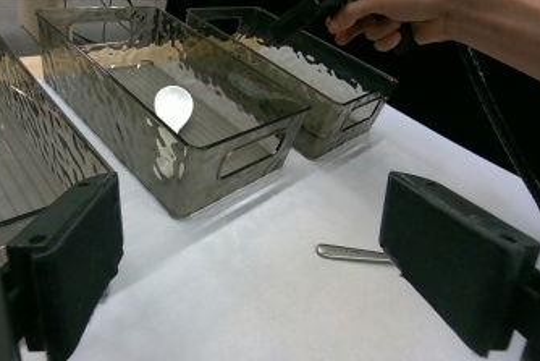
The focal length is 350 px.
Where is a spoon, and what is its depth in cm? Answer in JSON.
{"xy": [173, 102], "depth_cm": 38.8}
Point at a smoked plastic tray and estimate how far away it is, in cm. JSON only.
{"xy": [194, 162], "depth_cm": 24.9}
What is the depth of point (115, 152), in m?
0.325
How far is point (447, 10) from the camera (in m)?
0.313
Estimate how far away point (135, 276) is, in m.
0.243
